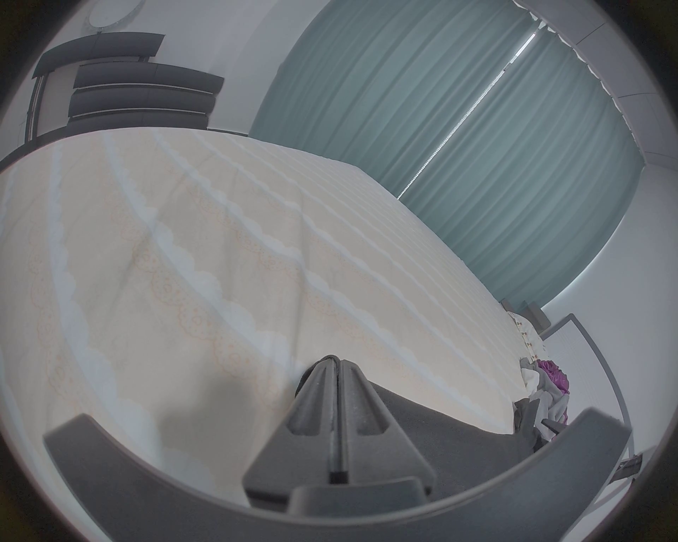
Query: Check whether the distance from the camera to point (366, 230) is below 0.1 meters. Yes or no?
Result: No
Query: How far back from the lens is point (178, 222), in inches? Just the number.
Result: 4.5
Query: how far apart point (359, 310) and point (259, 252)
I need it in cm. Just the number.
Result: 10.1
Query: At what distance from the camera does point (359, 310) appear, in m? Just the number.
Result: 0.166
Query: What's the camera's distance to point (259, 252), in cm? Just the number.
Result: 14.4
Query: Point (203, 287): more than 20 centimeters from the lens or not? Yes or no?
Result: No
